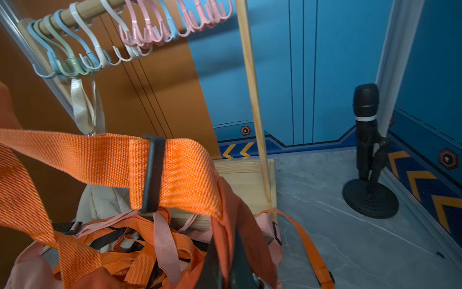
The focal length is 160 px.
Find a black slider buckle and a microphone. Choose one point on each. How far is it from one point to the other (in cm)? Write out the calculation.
Black slider buckle: at (154, 167), depth ≈ 8.9 cm
Microphone: at (366, 91), depth ≈ 33.8 cm
Offset across the image ≈ 35.1 cm
Depth offset = 33.8 - 8.9 = 24.9 cm
Straight-line distance = √(offset across the image² + depth offset²) = √(35.1² + 24.9²) = 43.0 cm
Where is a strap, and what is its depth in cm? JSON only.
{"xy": [323, 274], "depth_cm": 32.8}
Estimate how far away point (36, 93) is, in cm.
63.4
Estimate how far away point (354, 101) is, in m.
0.368
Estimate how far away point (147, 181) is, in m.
0.087
